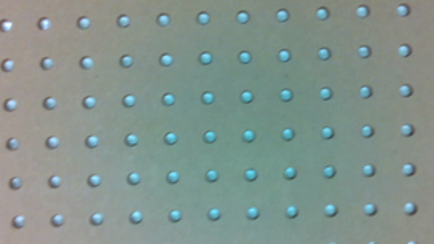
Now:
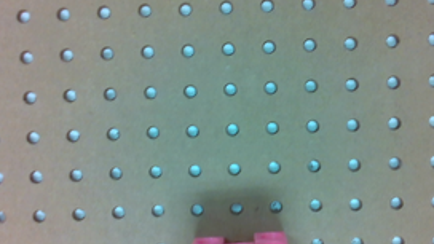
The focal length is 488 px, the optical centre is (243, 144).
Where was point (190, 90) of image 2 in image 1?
[94, 179]
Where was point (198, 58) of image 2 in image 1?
[102, 148]
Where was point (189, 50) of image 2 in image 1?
[93, 140]
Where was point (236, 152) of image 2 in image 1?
[140, 239]
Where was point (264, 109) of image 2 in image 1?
[166, 197]
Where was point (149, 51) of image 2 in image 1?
[53, 142]
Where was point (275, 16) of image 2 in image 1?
[176, 109]
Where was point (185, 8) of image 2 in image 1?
[89, 101]
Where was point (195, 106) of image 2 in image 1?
[99, 194]
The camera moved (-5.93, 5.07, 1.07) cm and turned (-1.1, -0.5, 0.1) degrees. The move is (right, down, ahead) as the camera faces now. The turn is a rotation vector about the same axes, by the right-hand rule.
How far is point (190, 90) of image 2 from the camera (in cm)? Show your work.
Match in image 1: (94, 179)
Lens distortion: small
Corrected for the turn = (94, 179) rotated by (1.1, 0.5, -0.1) degrees = (99, 170)
Shift in x = 99 - 190 = -91 px
Pixels from centre = 99 - 243 = -144 px
Depth = (focal length · move right - pixels from centre · move ahead) / shift = (488 · (-5.93) - (-144) · 1.07) / (-91) = (-2893.84 - (-154.08)) / (-91) = -2739.76 / (-91) = 30.1 cm
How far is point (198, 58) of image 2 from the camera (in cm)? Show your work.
Match in image 1: (102, 148)
Lens distortion: small
Corrected for the turn = (102, 148) rotated by (1.1, 0.5, -0.1) degrees = (107, 139)
Shift in x = 107 - 198 = -91 px
Pixels from centre = 107 - 243 = -136 px
Depth = (focal length · move right - pixels from centre · move ahead) / shift = (488 · (-5.93) - (-136) · 1.07) / (-91) = (-2893.84 - (-145.52)) / (-91) = -2748.32 / (-91) = 30.2 cm
